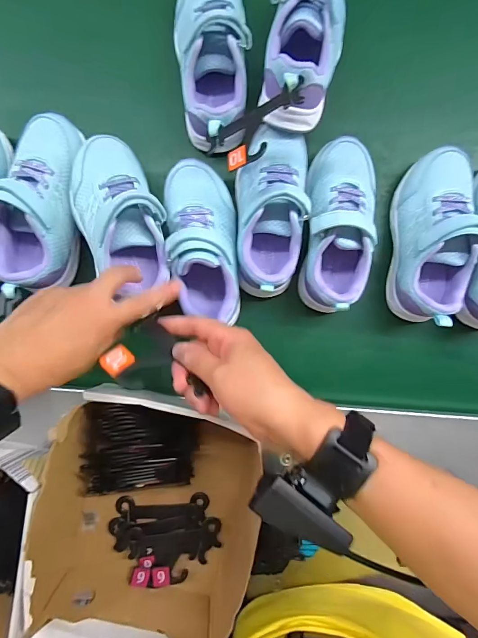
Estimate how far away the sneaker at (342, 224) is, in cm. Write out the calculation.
Opposite edges: (345, 135), (330, 313)
Physical size across the line of sight ~ 18.8 cm
Size in the image = sqrt((345 - 330)**2 + (313 - 135)**2) = 179 px
Focal length ~ 360 px
Depth = focal length * physical size / size in the image = 360 * 18.8 / 179 = 37.8 cm
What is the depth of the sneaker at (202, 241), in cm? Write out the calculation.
Opposite edges: (197, 159), (205, 317)
Physical size across the line of sight ~ 16.6 cm
Size in the image = sqrt((205 - 197)**2 + (317 - 159)**2) = 158 px
Depth = focal length * physical size / size in the image = 360 * 16.6 / 158 = 37.8 cm
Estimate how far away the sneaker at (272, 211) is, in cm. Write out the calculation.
Opposite edges: (265, 124), (272, 297)
Physical size across the line of sight ~ 18.5 cm
Size in the image = sqrt((272 - 265)**2 + (297 - 124)**2) = 173 px
Depth = focal length * physical size / size in the image = 360 * 18.5 / 173 = 38.5 cm
